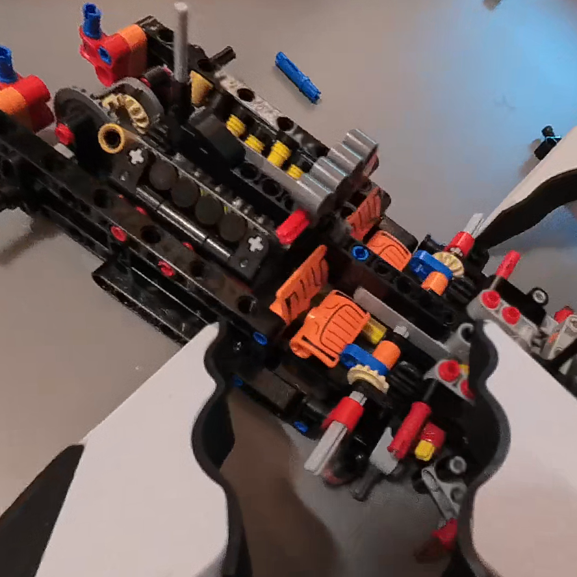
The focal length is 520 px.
**Question:** Is it the case that the spot at (105, 394) is closer to the camera than the spot at (72, 473)?
**Answer:** nope

**Question:** what depth is the spot at (152, 402) at
**Answer:** ~10.2 cm

**Question:** In this picture, how far from the camera is the spot at (487, 567)?
**Answer:** ~6.1 cm

